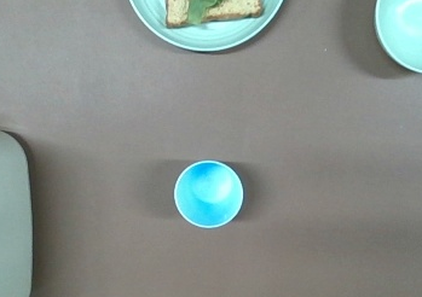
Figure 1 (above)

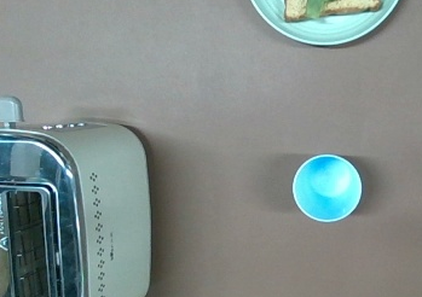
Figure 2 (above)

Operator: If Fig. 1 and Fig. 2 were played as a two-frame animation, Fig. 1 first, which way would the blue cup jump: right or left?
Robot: right
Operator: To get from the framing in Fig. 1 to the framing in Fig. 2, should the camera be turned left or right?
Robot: left
